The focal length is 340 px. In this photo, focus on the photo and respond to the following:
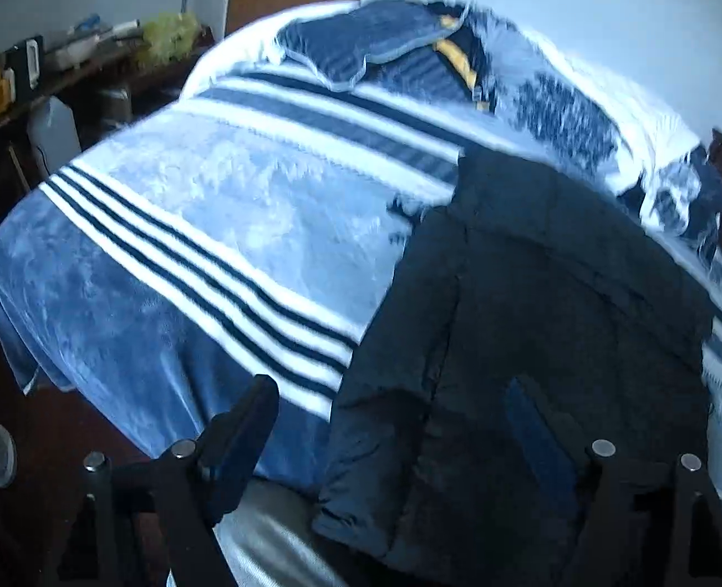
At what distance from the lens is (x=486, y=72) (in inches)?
30.29

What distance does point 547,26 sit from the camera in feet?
3.625

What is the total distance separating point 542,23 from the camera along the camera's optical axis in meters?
1.111

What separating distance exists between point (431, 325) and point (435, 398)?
58 mm

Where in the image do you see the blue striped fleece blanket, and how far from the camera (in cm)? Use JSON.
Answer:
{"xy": [168, 249], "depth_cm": 28.7}

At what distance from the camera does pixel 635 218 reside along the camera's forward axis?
65.1cm

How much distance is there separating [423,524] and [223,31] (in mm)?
2756

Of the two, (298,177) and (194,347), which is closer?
(194,347)

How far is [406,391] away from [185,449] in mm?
167

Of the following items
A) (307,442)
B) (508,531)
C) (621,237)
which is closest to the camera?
(508,531)

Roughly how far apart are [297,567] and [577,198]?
0.508 m

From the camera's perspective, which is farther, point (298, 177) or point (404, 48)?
point (404, 48)

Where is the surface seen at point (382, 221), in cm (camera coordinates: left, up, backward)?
(-2.4, 8.2, -38.2)

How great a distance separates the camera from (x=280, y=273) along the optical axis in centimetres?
29.5

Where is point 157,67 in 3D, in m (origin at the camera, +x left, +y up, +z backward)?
(0.905, 0.955, -1.027)

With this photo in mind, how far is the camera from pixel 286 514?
0.181 metres

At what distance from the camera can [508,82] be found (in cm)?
74.1

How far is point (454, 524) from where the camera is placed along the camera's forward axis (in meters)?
0.164

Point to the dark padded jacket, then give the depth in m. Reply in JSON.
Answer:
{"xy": [528, 305], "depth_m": 0.280}
